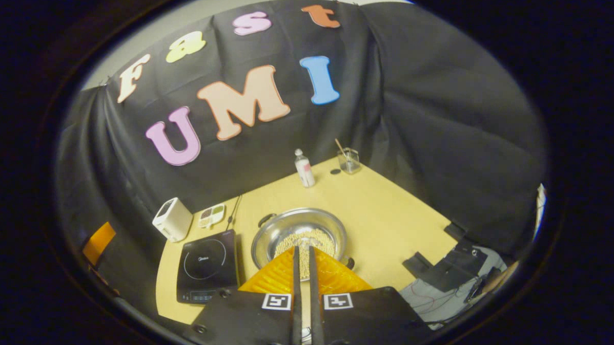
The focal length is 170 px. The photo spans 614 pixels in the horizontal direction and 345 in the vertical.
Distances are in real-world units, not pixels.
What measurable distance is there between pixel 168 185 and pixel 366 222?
926mm

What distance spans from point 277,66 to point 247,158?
0.561 meters

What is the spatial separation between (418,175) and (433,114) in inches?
17.29

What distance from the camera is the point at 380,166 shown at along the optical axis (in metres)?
1.117

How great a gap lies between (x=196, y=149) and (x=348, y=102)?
85.3 cm

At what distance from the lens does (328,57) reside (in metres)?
0.704

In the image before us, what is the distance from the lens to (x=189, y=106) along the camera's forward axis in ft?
1.761

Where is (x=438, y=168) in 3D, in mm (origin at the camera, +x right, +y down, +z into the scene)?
(734, -40, 698)

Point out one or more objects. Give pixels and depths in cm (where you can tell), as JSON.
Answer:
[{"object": "bottle", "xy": [304, 168], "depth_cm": 71.3}, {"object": "glass cup", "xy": [349, 160]}, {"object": "yellow table", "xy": [384, 217], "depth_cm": 49.0}, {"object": "black induction cooktop", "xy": [207, 266], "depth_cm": 37.3}, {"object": "silver pot", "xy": [299, 233], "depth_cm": 51.7}]

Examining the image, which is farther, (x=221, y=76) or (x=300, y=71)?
(x=300, y=71)

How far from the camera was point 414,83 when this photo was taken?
0.638 meters

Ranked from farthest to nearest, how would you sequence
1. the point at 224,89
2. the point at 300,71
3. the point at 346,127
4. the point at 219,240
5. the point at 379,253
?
the point at 346,127, the point at 300,71, the point at 224,89, the point at 219,240, the point at 379,253

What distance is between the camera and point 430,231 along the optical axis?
365mm

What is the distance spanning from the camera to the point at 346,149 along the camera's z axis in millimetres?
951

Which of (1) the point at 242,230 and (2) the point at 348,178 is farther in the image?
(2) the point at 348,178

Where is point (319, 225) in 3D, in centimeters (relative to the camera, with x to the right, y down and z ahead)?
(4.2, 19.6, 50.9)

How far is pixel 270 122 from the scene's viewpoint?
0.757 metres

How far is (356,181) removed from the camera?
2.425ft
